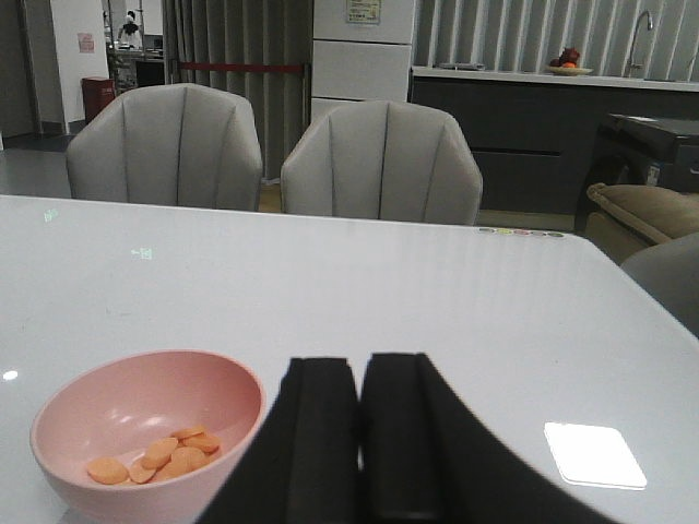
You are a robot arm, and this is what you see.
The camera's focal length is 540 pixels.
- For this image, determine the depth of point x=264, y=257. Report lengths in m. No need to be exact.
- 0.74 m
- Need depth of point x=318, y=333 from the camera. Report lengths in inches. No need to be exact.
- 22 in
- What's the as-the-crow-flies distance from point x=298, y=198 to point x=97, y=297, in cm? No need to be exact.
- 71 cm
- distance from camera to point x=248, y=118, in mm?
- 1358 mm
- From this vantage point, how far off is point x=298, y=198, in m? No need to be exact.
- 1.27 m
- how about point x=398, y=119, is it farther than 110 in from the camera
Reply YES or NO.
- NO
